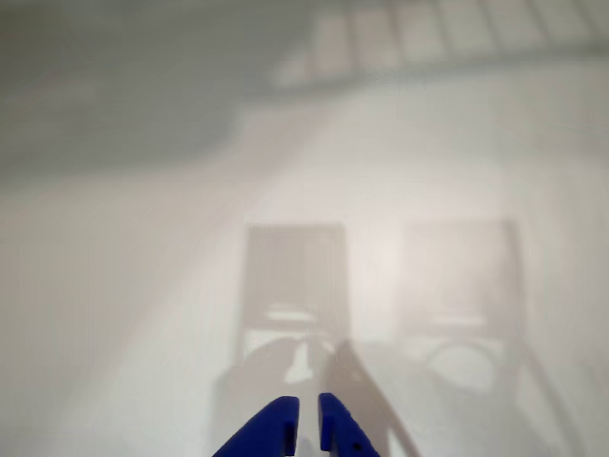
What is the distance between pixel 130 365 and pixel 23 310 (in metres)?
0.077

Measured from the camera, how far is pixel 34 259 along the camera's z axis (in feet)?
0.614

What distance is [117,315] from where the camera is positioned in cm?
16.2

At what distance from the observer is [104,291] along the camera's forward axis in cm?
16.9

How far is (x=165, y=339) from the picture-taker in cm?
15.2

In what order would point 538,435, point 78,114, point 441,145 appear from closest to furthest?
1. point 538,435
2. point 441,145
3. point 78,114

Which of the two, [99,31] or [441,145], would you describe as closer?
[441,145]

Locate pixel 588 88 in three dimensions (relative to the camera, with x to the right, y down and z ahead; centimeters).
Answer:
(14.0, -7.1, 15.9)

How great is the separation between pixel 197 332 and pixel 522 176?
0.531 ft

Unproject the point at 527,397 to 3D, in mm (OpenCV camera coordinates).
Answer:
(79, 58, 116)

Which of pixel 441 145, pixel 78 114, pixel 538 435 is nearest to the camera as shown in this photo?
pixel 538 435

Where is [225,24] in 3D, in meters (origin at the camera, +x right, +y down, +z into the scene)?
(-0.054, -0.146, 0.232)

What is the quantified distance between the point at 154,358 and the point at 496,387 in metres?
0.140

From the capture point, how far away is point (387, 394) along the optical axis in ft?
0.410

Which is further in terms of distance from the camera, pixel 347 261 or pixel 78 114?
pixel 78 114

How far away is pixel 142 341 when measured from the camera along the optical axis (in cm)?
15.4

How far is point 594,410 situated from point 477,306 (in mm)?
49

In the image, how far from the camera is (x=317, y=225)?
0.159m

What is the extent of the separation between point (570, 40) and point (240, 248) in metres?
0.203

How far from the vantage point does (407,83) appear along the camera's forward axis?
0.182m

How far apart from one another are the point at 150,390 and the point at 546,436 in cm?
15.2

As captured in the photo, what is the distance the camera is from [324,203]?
16.3 cm

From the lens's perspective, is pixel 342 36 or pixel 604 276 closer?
pixel 604 276
